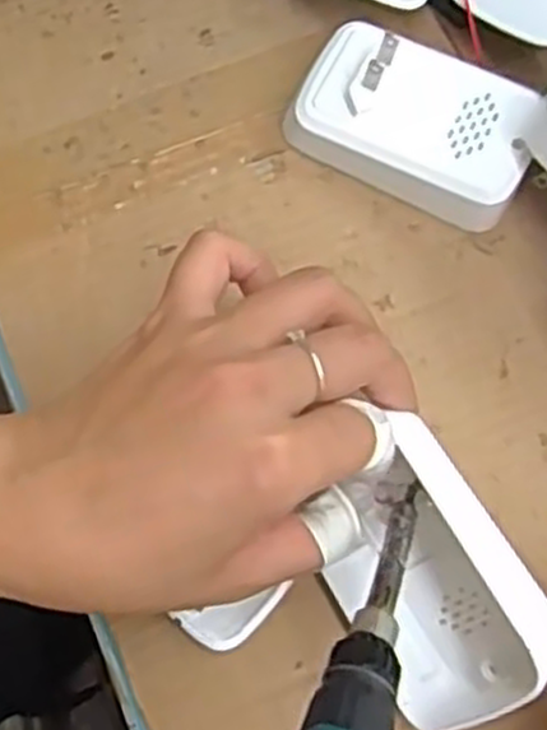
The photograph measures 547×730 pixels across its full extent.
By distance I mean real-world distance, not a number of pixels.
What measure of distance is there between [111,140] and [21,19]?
2.79 inches

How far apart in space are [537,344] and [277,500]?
0.158 m

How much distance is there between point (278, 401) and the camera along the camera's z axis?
26.7cm

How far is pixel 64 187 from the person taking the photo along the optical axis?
37.3 cm

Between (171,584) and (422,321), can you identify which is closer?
(171,584)

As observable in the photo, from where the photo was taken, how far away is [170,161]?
0.384m

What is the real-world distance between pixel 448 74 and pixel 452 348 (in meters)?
0.106

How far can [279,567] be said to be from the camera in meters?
0.302

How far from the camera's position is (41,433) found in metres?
0.278

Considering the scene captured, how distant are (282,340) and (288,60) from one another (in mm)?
168

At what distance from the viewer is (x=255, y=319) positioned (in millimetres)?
282

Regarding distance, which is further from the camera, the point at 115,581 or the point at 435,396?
the point at 435,396

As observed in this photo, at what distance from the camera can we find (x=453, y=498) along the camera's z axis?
31.3cm

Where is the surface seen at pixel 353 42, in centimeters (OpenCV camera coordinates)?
(3.2, -12.9, 37.9)

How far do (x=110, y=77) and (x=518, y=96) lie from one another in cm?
16.3

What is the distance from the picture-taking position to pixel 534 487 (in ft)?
1.188

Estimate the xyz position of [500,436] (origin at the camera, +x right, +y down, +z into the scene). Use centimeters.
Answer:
(8.2, 2.5, 36.7)

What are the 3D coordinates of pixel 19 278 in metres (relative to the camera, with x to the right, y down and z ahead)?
(-0.098, -0.034, 0.364)

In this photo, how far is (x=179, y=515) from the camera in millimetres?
262

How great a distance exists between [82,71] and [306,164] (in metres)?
0.102

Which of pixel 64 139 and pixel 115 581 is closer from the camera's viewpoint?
pixel 115 581
